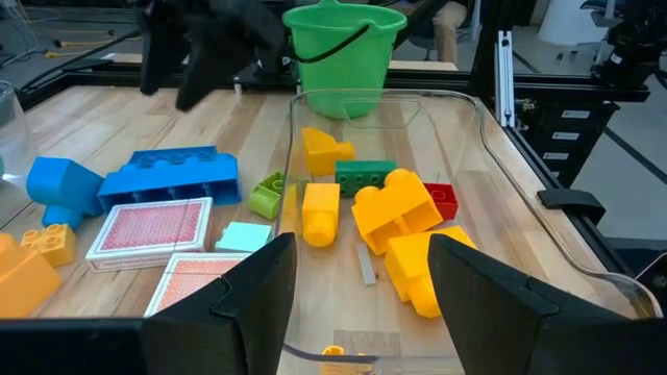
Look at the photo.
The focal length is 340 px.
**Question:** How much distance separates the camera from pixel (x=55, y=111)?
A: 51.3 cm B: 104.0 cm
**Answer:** A

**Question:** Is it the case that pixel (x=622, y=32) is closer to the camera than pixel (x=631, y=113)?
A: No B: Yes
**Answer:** B

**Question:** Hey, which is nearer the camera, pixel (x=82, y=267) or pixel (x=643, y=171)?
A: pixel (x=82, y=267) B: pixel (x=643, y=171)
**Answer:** A

